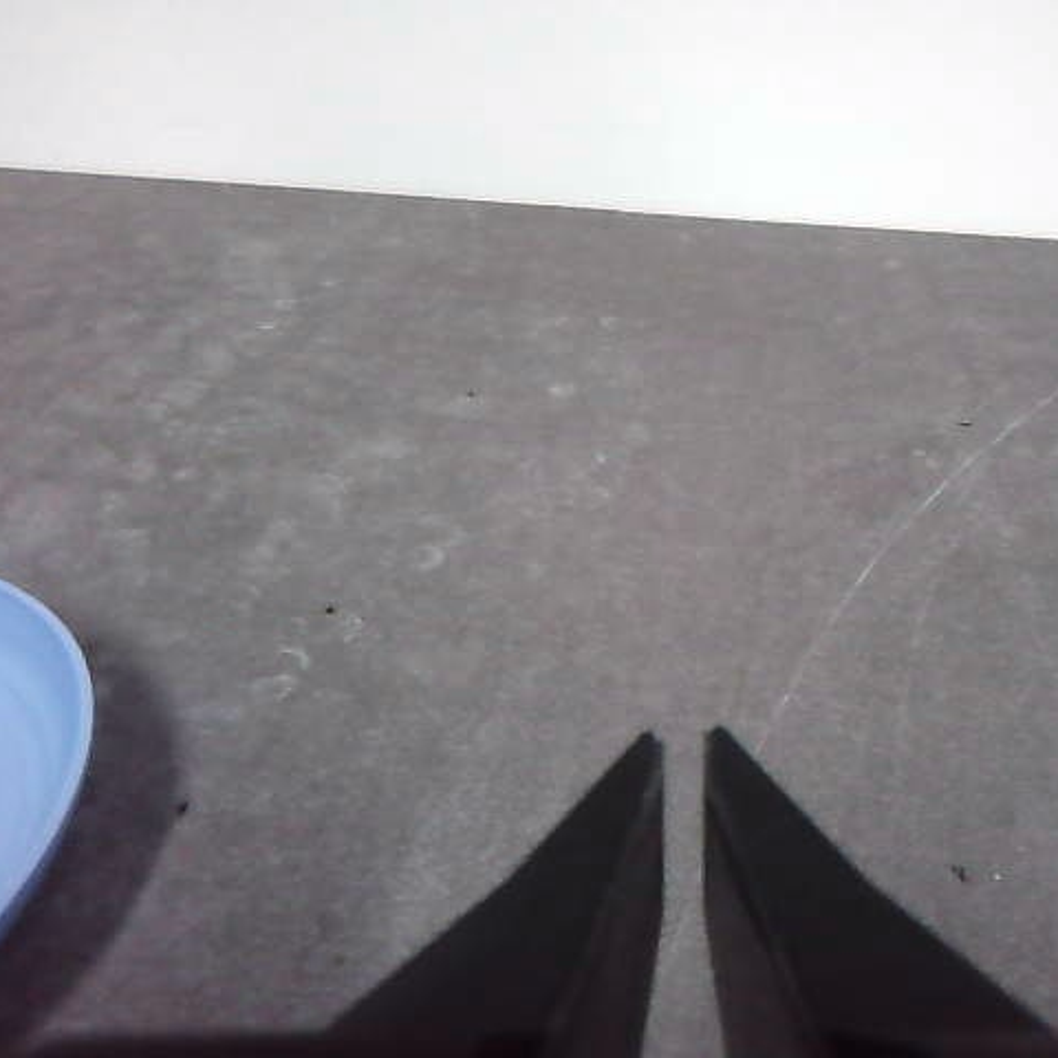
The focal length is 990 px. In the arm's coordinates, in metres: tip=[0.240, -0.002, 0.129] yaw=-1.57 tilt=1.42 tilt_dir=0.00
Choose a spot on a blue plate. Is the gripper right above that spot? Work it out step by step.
Blue plate: at (5, 761)
Spot straight below the gripper: below the picture
Gap right in the picture ~ -0.170 m
Gap up in the picture ~ 0.095 m
Picture right, in the arm's axes = (cos(yaw), sin(yaw)) = (cos(-1.57), sin(-1.57)) = (0.001, -1.000)
Picture up, in the arm's axes = (-sin(yaw), cos(yaw)) = (1.000, 0.001)
Move = gap right * picture right + gap up * picture up = -0.170 * (0.001, -1.000) + 0.095 * (1.000, 0.001) = (0.095, 0.170) m
New position = tip + move = (0.240, -0.002) + (0.095, 0.170) = (0.335, 0.168) m
Length of the move = sqrt(0.095**2 + 0.170**2) = 0.195 m
Lined up (within 0.02 m)? 0.195 >= 0.02, so no
